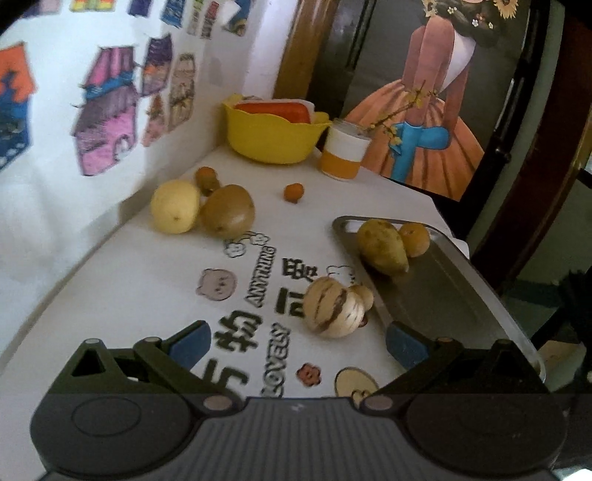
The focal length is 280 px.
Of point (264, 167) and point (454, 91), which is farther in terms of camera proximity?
point (454, 91)

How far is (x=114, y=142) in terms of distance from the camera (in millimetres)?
189

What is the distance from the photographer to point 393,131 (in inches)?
16.28

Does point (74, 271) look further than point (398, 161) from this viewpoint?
No

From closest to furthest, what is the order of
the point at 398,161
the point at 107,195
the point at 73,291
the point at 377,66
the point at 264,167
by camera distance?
1. the point at 73,291
2. the point at 107,195
3. the point at 264,167
4. the point at 377,66
5. the point at 398,161

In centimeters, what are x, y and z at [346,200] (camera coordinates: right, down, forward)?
(8.0, -9.3, 44.4)

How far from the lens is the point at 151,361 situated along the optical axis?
77 millimetres

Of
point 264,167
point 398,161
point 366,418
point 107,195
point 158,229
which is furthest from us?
point 398,161

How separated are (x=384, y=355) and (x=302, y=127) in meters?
0.354

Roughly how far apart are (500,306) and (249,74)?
0.655 m

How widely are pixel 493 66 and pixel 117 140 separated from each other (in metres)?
1.121

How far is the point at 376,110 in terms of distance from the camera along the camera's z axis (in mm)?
758

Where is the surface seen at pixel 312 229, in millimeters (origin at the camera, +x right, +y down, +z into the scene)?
(18, -35, 346)

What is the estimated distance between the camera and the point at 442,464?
0.111 feet

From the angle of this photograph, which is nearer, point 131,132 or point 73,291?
point 73,291

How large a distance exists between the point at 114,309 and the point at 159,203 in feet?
0.365

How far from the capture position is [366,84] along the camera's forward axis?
70.3cm

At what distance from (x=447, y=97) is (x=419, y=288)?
79.5 centimetres

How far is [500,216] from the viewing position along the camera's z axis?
0.872 metres

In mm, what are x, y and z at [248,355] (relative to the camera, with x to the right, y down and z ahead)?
(-36, 71, 189)

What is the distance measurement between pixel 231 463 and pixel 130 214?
30.8 centimetres

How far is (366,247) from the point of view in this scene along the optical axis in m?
0.291

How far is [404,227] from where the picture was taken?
33.8 centimetres
